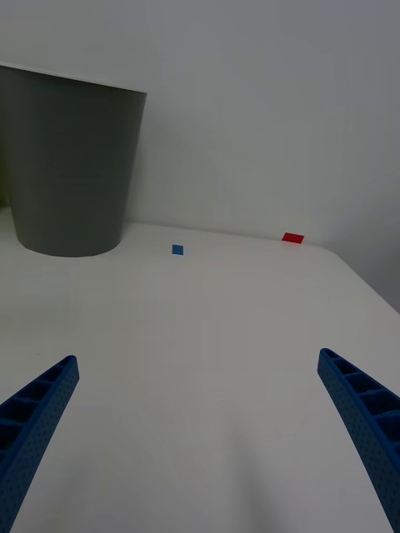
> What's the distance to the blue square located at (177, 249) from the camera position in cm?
55.8 cm.
